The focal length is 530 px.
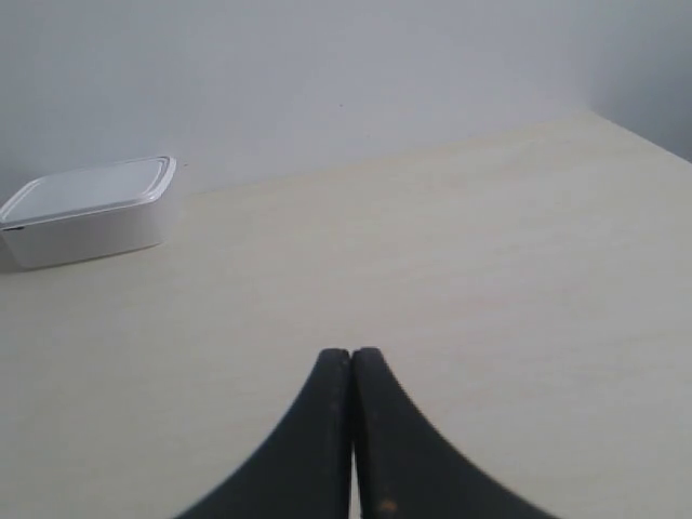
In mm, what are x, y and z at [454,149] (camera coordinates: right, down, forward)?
(144, -116, 697)

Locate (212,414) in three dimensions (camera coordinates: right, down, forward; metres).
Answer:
(-0.091, 0.121, 0.370)

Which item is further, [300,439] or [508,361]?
[508,361]

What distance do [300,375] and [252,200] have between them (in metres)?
0.323

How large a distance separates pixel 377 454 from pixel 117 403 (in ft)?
1.218

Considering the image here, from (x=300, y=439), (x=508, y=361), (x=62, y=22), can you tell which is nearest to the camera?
(x=300, y=439)

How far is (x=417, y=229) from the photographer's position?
1.766ft

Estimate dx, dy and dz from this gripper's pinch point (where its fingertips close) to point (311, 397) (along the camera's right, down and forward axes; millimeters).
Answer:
(-7, -6, -27)

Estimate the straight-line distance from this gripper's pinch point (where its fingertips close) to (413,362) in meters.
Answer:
0.270

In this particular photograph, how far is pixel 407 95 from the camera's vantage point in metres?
0.670

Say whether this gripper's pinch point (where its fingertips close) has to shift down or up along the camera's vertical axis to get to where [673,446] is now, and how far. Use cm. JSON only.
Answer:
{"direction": "down", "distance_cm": 8.1}

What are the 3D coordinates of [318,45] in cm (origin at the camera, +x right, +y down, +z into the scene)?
(-3.1, -22.6, 62.8)

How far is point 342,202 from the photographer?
61.8 centimetres

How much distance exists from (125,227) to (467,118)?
438 millimetres

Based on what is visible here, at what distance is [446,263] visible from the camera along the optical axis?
48.0 cm

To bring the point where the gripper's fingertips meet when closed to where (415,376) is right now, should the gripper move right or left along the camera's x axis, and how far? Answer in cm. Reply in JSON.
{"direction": "right", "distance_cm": 4.8}

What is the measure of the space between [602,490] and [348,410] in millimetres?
250

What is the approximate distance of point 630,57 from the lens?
0.672 m

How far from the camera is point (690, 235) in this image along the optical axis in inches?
18.17

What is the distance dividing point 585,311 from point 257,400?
248 mm

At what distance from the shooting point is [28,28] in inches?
23.08

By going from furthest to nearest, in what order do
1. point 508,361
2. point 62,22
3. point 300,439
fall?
point 62,22 → point 508,361 → point 300,439

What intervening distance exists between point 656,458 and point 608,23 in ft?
1.765

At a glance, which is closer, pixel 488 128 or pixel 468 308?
pixel 468 308

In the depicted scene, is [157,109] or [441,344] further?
[157,109]

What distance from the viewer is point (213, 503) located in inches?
2.51

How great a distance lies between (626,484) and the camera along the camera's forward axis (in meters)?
0.283
